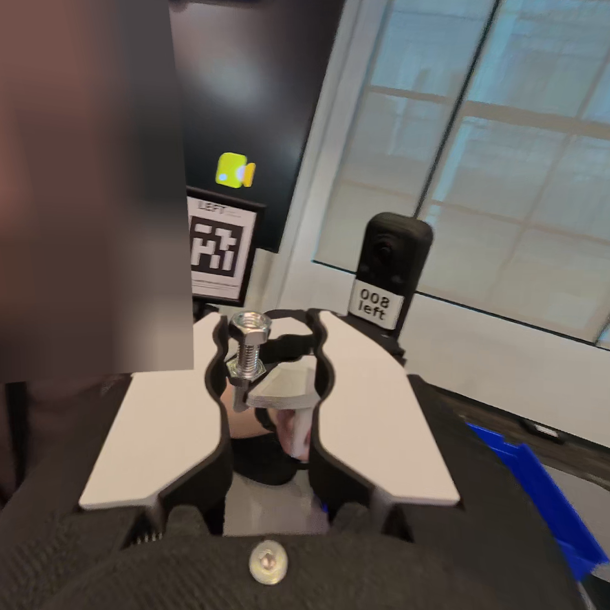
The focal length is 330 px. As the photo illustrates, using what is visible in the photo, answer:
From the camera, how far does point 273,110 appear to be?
1.412 meters

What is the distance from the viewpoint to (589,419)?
8.884 feet

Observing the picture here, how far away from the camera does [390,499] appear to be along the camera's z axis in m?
0.061

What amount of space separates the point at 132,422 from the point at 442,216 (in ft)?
9.928

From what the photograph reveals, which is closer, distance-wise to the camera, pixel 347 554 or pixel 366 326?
pixel 347 554

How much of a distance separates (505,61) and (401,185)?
96.5 cm

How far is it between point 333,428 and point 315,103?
1536 millimetres

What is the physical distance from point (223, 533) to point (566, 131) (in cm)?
322.1

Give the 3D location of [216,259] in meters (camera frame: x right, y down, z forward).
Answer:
(-0.263, -0.127, 0.951)

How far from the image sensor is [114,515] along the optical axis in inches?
2.12

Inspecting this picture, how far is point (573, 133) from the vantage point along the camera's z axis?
100.56 inches

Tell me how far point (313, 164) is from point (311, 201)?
28.6 cm

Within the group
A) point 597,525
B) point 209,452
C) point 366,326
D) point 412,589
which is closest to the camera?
point 412,589

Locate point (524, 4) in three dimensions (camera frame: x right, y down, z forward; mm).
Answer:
(1411, -1951, 2503)

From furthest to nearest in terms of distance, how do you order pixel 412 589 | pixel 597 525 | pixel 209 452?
pixel 597 525, pixel 209 452, pixel 412 589

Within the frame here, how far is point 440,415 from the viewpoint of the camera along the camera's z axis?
0.271 feet

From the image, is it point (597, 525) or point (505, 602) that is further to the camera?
point (597, 525)

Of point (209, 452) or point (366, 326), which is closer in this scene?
point (209, 452)

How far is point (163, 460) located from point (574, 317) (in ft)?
10.930

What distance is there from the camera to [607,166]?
8.330 ft

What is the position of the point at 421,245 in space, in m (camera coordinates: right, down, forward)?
(0.074, -0.037, 0.226)

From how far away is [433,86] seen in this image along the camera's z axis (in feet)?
8.795

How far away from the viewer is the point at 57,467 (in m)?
0.061
